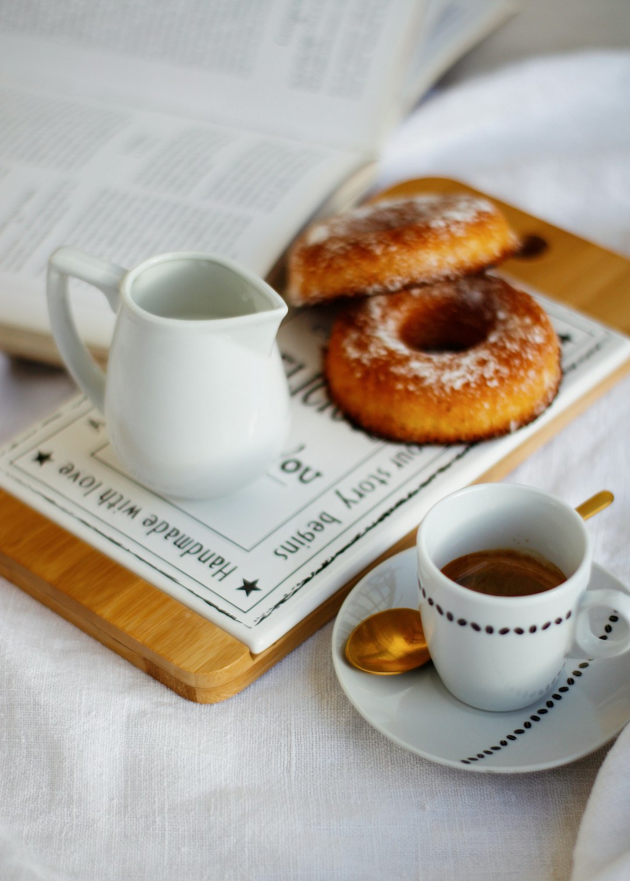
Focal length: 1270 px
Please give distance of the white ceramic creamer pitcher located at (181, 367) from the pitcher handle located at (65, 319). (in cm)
6.4 cm
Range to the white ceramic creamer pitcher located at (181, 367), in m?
0.420 m
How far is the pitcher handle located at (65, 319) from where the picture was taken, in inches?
18.1 in
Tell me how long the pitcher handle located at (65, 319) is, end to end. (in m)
0.059 m
